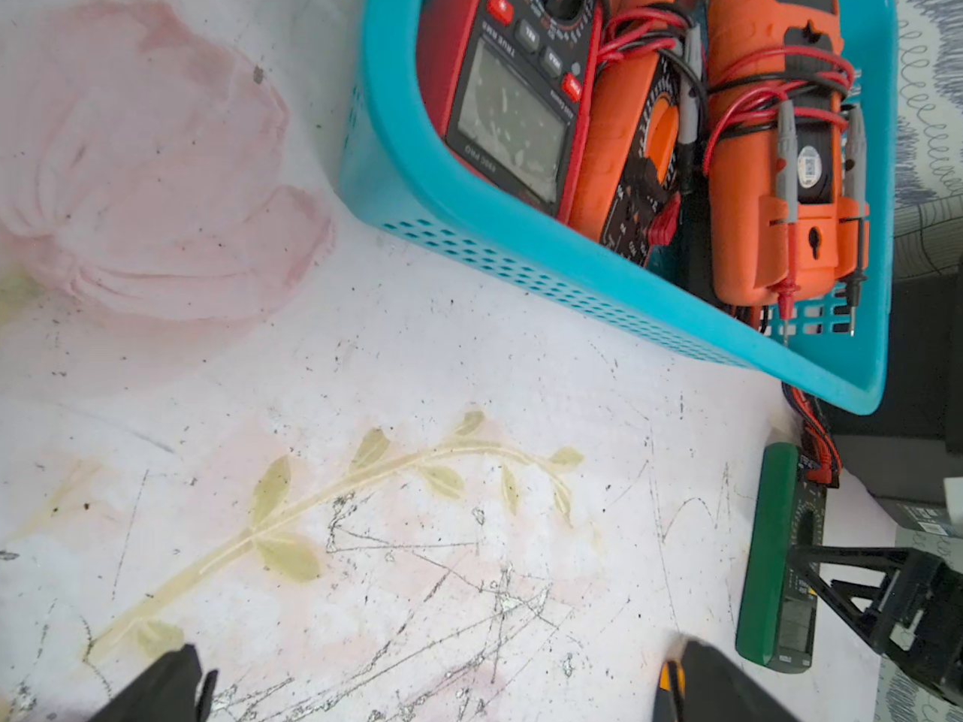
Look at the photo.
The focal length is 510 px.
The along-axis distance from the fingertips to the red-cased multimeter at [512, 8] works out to 17.4 cm.
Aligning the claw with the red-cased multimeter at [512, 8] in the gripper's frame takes 2.8 cm to the right and 12.4 cm up.
